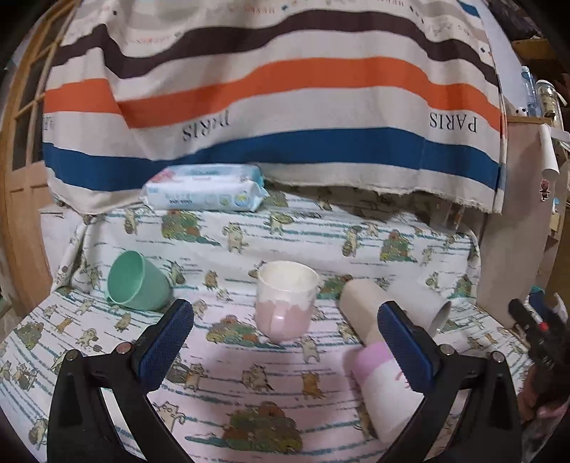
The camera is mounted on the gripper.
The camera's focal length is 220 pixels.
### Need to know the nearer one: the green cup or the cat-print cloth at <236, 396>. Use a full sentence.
Depth-wise, of the green cup and the cat-print cloth at <236, 396>, the nearer is the cat-print cloth.

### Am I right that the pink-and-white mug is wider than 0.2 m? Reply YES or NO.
NO

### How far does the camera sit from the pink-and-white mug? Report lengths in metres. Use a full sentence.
The distance between the lens and the pink-and-white mug is 0.250 m.

